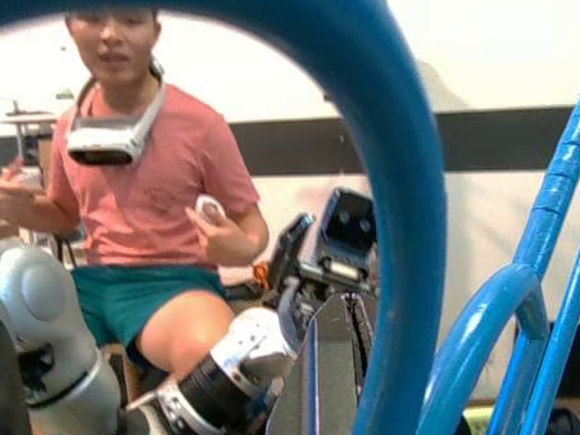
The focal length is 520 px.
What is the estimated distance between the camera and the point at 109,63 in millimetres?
1005

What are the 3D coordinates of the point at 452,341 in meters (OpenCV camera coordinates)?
(0.022, 0.017, 0.070)

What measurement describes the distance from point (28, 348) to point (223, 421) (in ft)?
0.53

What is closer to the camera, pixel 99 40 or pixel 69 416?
pixel 69 416

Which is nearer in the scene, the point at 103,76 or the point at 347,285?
the point at 347,285

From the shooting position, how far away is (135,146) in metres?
1.03

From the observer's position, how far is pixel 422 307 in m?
0.06

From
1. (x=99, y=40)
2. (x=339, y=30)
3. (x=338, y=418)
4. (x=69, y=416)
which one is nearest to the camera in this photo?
(x=339, y=30)

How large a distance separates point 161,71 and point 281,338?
0.84m

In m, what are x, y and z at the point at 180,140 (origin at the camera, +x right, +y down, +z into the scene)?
(-0.219, -0.153, 1.061)

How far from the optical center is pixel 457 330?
0.235 ft

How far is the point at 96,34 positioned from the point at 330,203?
0.77m

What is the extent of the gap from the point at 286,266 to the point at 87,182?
826 millimetres

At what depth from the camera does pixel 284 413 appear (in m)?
0.07

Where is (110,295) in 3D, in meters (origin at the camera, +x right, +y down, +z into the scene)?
(-0.355, 0.156, 1.040)

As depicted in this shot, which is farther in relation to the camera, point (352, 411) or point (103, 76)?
point (103, 76)

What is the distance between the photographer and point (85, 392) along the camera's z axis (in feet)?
1.19

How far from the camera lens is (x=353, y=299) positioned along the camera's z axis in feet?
0.33

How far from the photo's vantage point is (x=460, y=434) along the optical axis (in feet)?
0.22

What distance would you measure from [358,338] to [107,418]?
0.36 metres

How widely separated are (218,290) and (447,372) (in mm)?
1010

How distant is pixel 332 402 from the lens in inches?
2.81

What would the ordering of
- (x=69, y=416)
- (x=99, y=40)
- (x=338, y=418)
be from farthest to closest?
1. (x=99, y=40)
2. (x=69, y=416)
3. (x=338, y=418)
